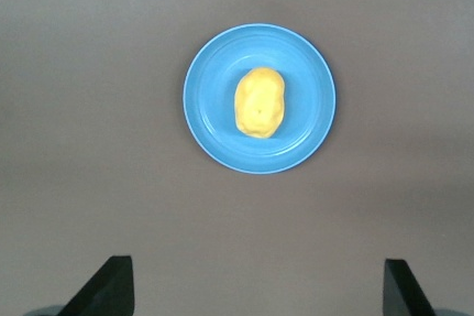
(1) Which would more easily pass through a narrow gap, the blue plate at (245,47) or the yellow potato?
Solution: The yellow potato.
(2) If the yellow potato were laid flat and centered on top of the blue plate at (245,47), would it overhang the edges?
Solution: No.
